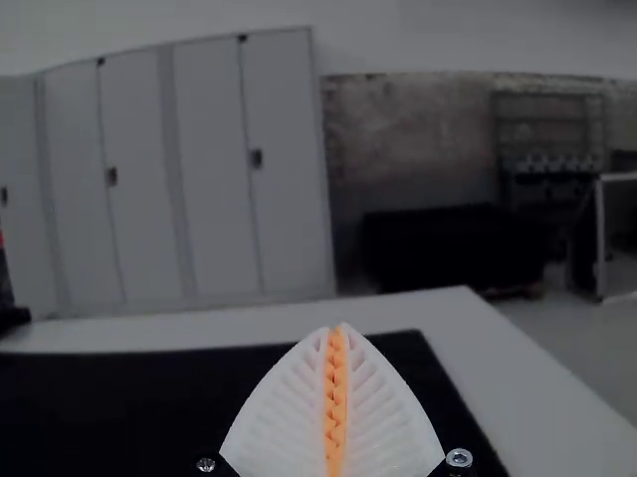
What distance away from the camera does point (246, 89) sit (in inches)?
134.97

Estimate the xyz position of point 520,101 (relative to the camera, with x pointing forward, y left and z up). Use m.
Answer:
(4.097, -1.584, 1.200)

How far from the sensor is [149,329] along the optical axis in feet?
3.482

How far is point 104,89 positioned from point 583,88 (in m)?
3.838

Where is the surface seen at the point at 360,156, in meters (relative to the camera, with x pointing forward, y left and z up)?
(4.155, -0.266, 0.702)

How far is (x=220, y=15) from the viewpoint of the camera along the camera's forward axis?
378.6cm

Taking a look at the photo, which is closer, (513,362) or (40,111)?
(513,362)

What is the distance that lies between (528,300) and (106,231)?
2.901m

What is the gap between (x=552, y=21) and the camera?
12.956 ft

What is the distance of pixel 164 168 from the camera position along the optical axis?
3.530m

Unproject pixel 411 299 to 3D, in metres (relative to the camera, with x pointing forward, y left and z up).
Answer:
(1.155, -0.181, -0.108)

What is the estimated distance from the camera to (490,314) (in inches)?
39.70

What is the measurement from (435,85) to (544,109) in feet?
3.198

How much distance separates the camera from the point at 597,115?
13.532 ft

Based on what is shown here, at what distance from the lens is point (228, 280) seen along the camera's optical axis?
373.8 centimetres

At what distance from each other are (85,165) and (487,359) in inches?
133.61

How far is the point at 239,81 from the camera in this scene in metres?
3.422

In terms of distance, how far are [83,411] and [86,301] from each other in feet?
11.082

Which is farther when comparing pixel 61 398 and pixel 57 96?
pixel 57 96

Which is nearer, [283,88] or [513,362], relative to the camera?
[513,362]

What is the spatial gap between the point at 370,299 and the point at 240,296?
8.776 feet
